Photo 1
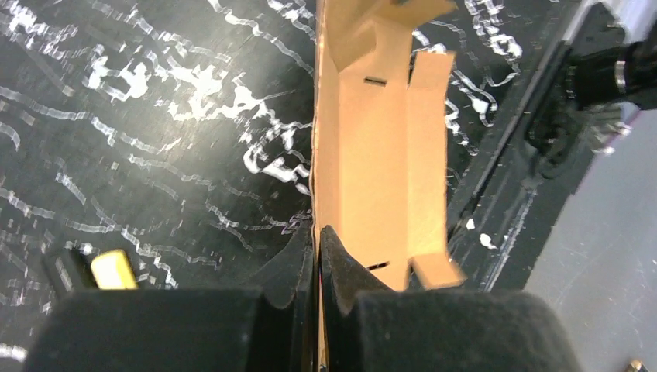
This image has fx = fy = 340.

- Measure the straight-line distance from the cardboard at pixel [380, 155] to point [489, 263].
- Approx. 0.197 m.
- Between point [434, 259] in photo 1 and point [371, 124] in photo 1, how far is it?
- Approx. 0.158 m.
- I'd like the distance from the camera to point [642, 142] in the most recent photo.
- Approx. 0.462 m.
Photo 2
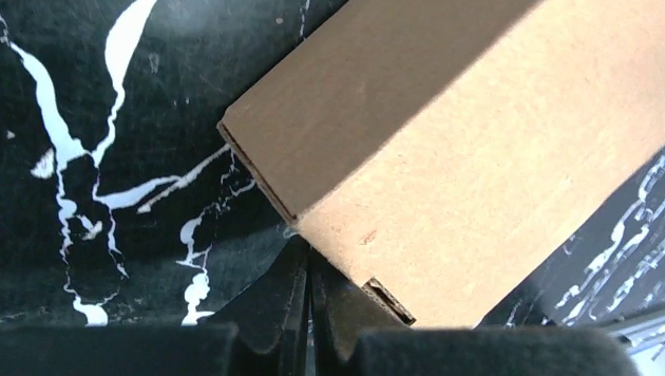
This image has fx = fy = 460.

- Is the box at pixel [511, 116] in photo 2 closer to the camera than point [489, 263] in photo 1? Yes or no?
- Yes.
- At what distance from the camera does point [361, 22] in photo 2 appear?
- Approx. 0.115 m.
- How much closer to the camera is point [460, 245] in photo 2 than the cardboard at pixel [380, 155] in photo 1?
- 0.217 m.
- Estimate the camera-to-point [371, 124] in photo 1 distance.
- Approx. 0.328 m.
